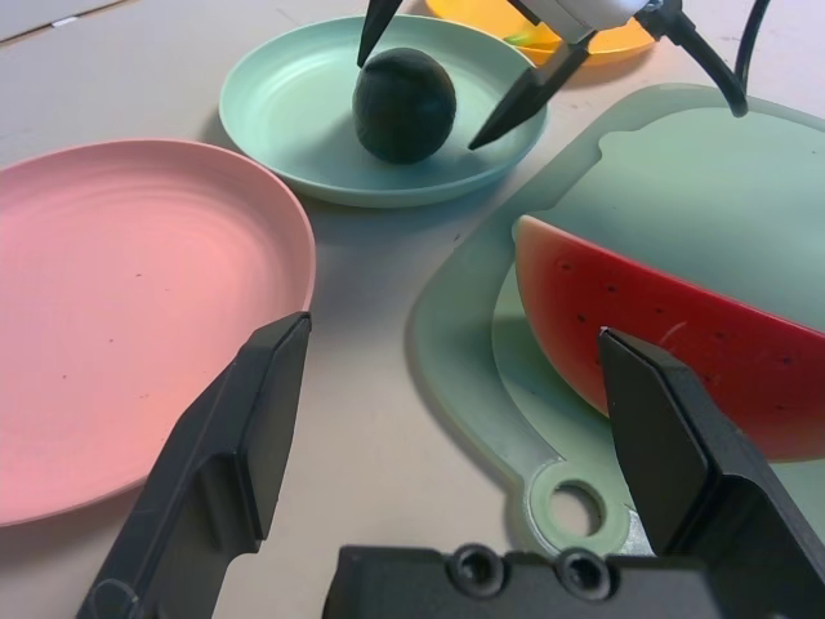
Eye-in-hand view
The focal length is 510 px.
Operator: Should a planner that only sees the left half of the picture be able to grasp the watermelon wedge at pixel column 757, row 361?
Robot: no
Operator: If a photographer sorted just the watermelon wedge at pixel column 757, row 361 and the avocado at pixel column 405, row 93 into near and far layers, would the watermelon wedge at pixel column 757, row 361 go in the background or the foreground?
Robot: the foreground
